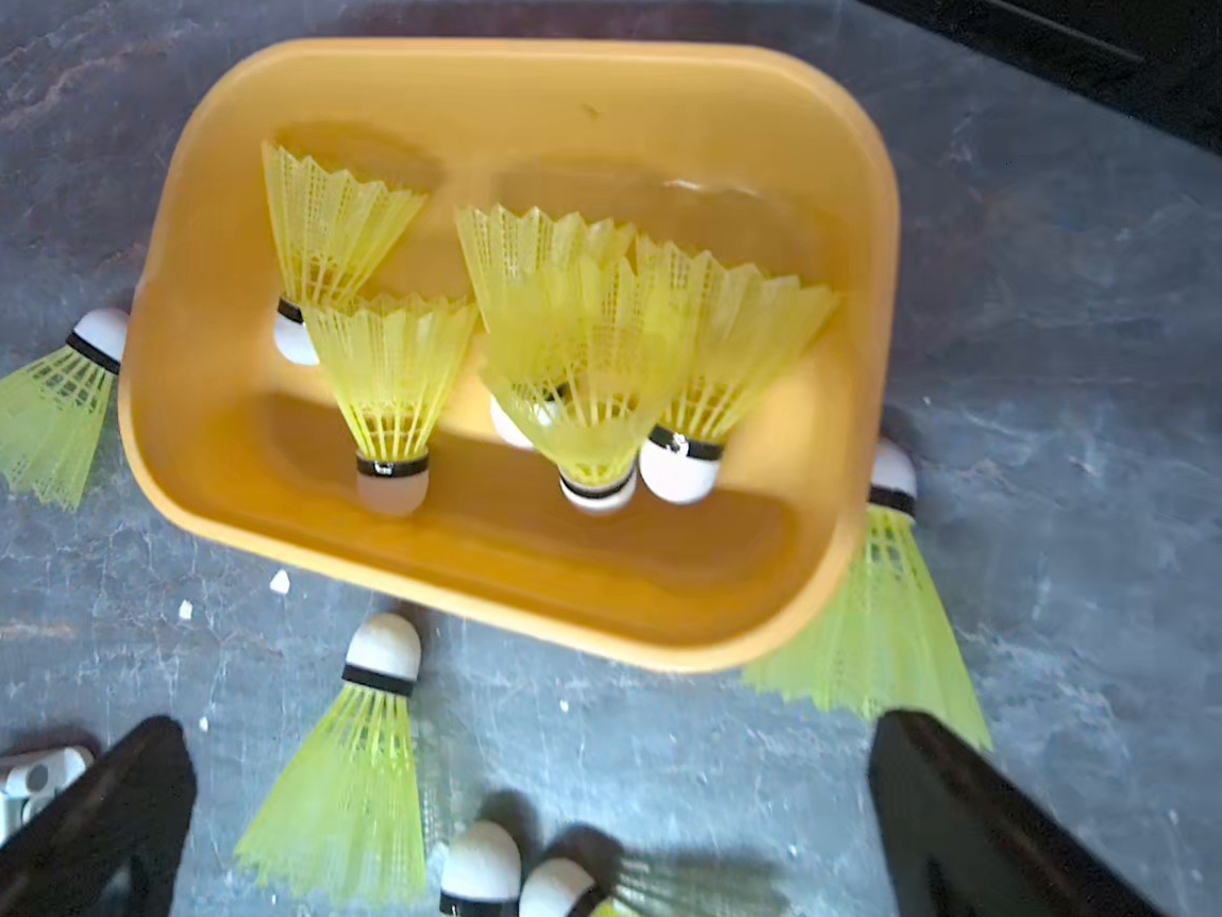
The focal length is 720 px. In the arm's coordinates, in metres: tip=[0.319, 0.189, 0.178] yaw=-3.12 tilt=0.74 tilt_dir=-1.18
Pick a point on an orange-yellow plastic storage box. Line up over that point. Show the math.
Orange-yellow plastic storage box: pixel (707, 143)
Going straight down, the gripper lands at: (650, 644)
Gap right in the image ≈ 0.019 m
Gap up in the image ≈ 0.148 m
Image right, in the arm's axes = (cos(yaw), sin(yaw)) = (cos(-3.12), sin(-3.12)) = (-1.000, -0.022)
Image up, in the arm's axes = (-sin(yaw), cos(yaw)) = (0.022, -1.000)
Move = gap right · image right + gap up · image up = 0.019 · (-1.000, -0.022) + 0.148 · (0.022, -1.000) = (-0.016, -0.148) m
New position = tip + move = (0.319, 0.189) + (-0.016, -0.148) = (0.303, 0.041) m
Length of the move = √((-0.016)² + (-0.148)²) = 0.149 m
Already lined up (within 0.02 m)? 0.149 ≥ 0.02, so no
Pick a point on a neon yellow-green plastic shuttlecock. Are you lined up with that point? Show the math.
Neon yellow-green plastic shuttlecock: pixel (332, 838)
Going straight down, the gripper lands at: (650, 644)
Gap right in the image ≈ -0.104 m
Gap up in the image ≈ -0.063 m
Image right, in the arm's axes = (cos(yaw), sin(yaw)) = (cos(-3.12), sin(-3.12)) = (-1.000, -0.022)
Image up, in the arm's axes = (-sin(yaw), cos(yaw)) = (0.022, -1.000)
Move = gap right · image right + gap up · image up = -0.104 · (-1.000, -0.022) + (-0.063) · (0.022, -1.000) = (0.103, 0.065) m
New position = tip + move = (0.319, 0.189) + (0.103, 0.065) = (0.422, 0.254) m
Length of the move = √(0.103² + 0.065²) = 0.122 m
Lined up (within 0.02 m)? 0.122 ≥ 0.02, so no
